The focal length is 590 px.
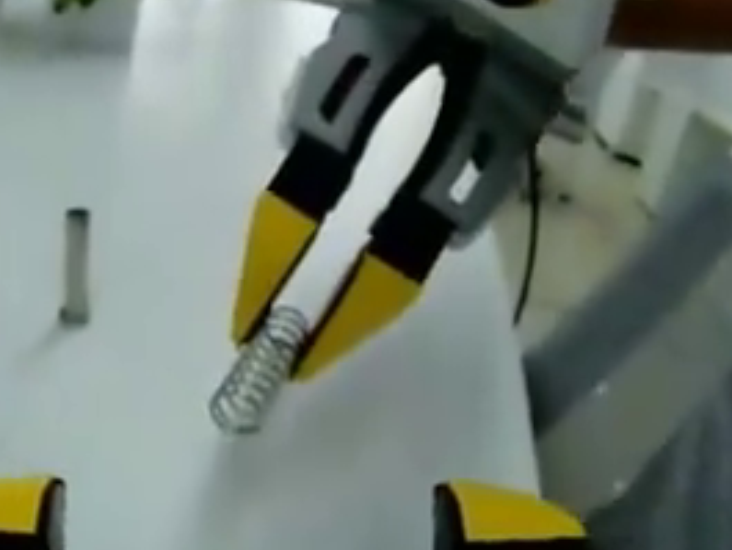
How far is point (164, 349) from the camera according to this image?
0.257 meters

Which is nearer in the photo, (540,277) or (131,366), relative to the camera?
(131,366)

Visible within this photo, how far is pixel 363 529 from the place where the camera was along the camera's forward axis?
205 mm

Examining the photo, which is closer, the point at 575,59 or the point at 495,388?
the point at 575,59

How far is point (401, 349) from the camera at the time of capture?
30.7 cm

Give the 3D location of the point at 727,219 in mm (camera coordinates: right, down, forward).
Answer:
(191, -22, 263)

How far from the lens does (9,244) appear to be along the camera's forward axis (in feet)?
0.937

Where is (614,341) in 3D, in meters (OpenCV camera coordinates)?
(0.139, 0.039, 0.304)

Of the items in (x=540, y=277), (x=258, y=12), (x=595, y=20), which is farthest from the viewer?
(x=540, y=277)

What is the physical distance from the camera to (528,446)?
26.7 centimetres

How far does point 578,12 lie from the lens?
0.145 m

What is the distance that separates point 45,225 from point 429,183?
247 millimetres

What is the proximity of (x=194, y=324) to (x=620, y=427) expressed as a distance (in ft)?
0.755

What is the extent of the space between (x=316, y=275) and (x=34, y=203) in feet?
0.610

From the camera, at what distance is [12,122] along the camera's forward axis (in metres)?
0.423

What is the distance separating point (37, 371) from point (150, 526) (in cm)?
8.9

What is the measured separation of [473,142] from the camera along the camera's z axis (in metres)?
0.186

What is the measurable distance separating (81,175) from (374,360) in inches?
9.79

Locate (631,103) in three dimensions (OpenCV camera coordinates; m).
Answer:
(2.153, -1.272, 4.177)

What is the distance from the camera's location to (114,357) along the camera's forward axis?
0.795 ft

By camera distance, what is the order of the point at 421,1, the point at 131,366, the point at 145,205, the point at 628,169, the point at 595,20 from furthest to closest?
the point at 628,169
the point at 145,205
the point at 131,366
the point at 421,1
the point at 595,20

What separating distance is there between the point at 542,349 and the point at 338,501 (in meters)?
0.174

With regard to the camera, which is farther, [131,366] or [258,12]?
[258,12]
